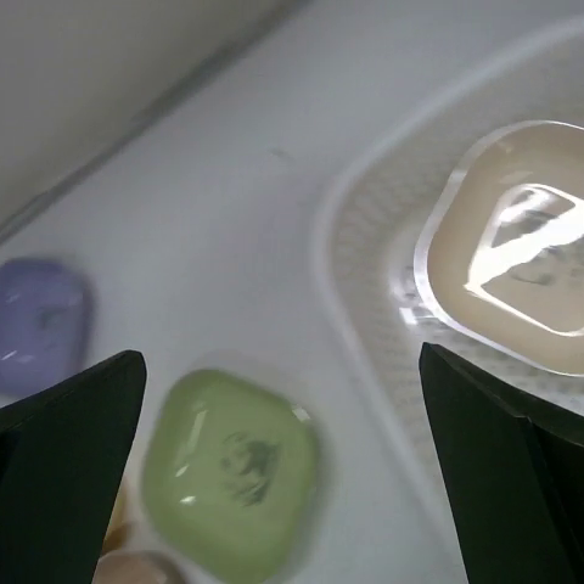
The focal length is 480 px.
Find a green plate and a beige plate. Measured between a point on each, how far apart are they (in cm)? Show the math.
Green plate: pixel (232, 450), depth ~ 39.0 cm
Beige plate: pixel (549, 258), depth ~ 31.1 cm
Offset across the image ~ 26.4 cm
Depth offset = 39.0 - 31.1 = 7.9 cm
Straight-line distance = sqrt(offset across the image**2 + depth offset**2) = sqrt(26.4**2 + 7.9**2) = 27.6 cm
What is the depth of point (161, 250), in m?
0.457
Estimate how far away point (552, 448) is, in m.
0.073
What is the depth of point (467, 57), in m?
0.362
